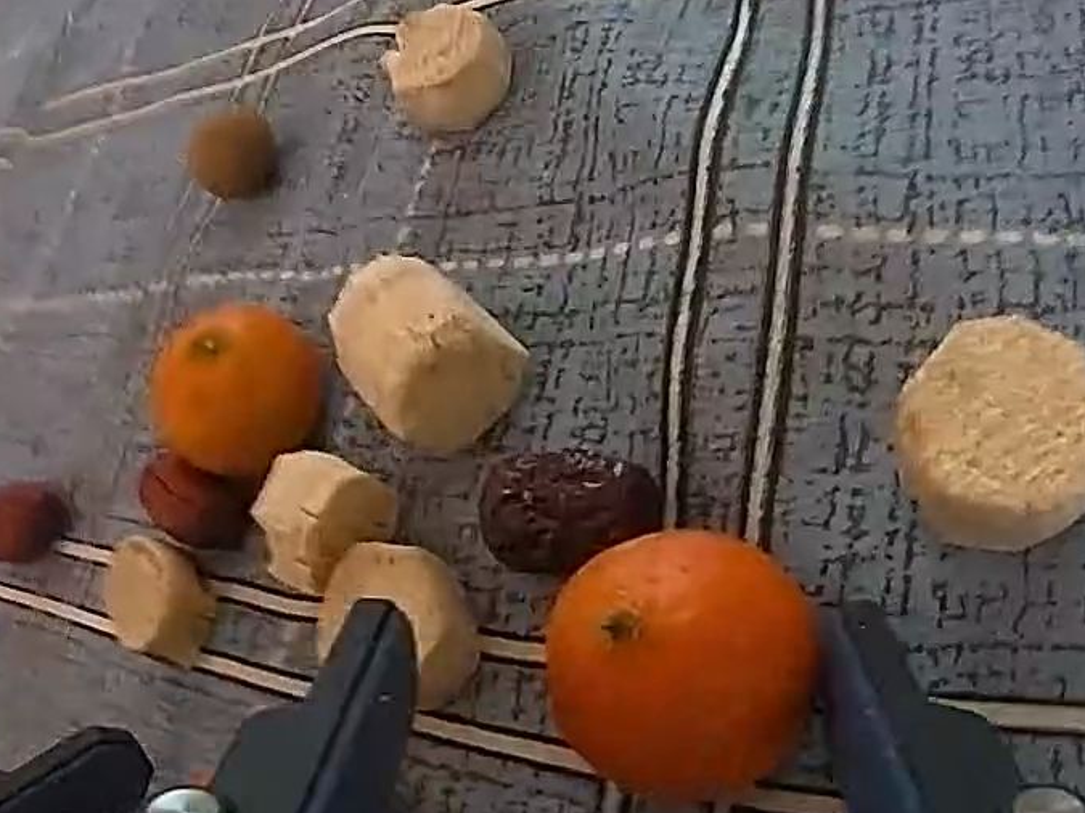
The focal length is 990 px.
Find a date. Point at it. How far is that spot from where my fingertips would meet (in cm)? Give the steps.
Where the fingertips would meet: pixel (623, 638), depth ≈ 12.9 cm
Date: pixel (568, 510), depth ≈ 13.7 cm
Ahead = object depth - fingertip depth = 13.7 - 12.9 = 0.8 cm
Right of the fingertips ≈ -0.8 cm
Down from the fingertips ≈ -1.6 cm
Straight-line distance = sqrt(ahead^2 + right^2 + down^2) = sqrt(0.8^2 + (-0.8)^2 + (-1.6)^2) = 2.0 cm
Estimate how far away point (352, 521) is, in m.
0.154
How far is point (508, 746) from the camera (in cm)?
13.9
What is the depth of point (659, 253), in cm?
16.7
